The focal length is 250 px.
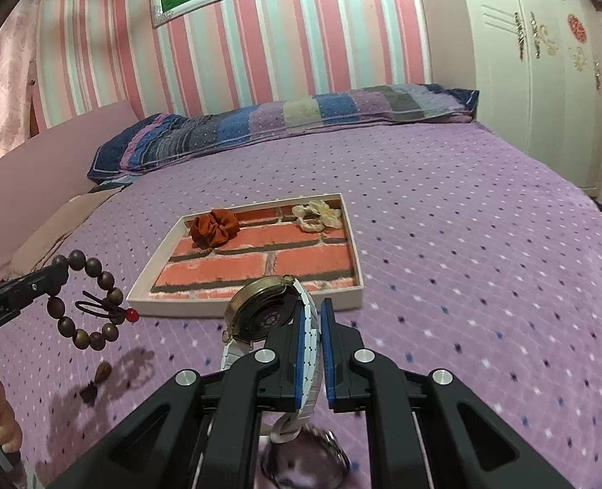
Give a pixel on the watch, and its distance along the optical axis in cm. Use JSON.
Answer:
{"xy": [265, 312], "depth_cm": 12.3}

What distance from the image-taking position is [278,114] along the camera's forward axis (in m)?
1.037

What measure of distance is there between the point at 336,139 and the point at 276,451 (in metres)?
0.935

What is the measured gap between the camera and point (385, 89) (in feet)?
3.755

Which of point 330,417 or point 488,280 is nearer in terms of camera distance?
point 330,417

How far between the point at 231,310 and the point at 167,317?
0.254 m

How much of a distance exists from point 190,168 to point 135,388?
0.927 meters

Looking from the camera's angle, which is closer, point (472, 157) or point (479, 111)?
point (472, 157)

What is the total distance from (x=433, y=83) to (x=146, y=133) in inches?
75.73

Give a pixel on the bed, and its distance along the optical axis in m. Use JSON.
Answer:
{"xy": [473, 249], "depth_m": 0.310}

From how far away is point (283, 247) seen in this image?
40.0cm

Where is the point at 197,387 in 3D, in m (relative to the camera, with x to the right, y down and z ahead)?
(-0.031, 0.043, 0.063)

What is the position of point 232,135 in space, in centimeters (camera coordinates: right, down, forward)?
(-31.5, -49.6, 105.9)

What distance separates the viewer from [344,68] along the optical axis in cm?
135.3

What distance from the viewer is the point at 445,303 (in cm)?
25.2

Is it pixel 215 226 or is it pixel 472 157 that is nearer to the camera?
pixel 215 226

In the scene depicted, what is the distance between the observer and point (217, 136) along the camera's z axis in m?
1.071

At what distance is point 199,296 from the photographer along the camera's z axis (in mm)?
337

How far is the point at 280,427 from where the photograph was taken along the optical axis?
0.298ft
